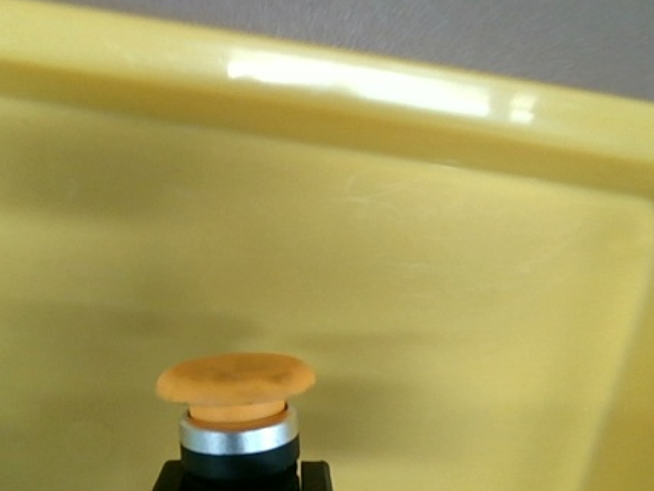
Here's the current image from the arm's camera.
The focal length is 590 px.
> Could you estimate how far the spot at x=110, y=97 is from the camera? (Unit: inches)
6.3
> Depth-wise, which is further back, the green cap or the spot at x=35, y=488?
Can't see any green cap
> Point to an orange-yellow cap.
x=236, y=401
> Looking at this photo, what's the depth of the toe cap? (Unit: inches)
No toe cap visible
